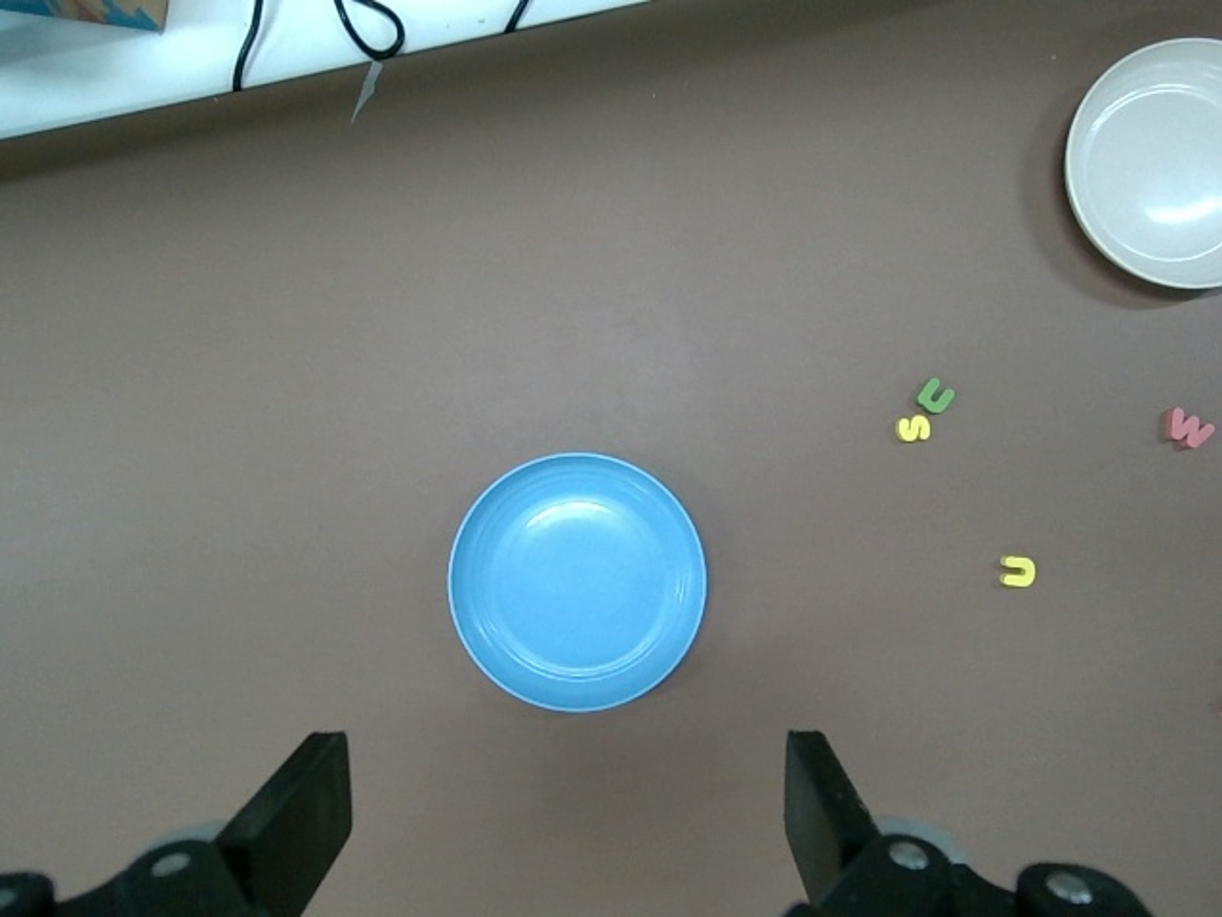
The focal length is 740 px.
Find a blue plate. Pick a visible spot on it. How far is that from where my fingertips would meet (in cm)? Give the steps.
Where the fingertips would meet: pixel (570, 747), depth ≈ 16.4 cm
Blue plate: pixel (579, 581), depth ≈ 58.3 cm
Forward = object depth - fingertip depth = 58.3 - 16.4 = 41.9 cm
Right of the fingertips ≈ -1.9 cm
Down from the fingertips ≈ 2.8 cm
Distance = √(forward² + right² + down²) = √(41.9² + (-1.9)² + 2.8²) = 42.0 cm
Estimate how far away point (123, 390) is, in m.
0.597
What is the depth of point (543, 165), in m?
0.602
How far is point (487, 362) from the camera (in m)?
0.596
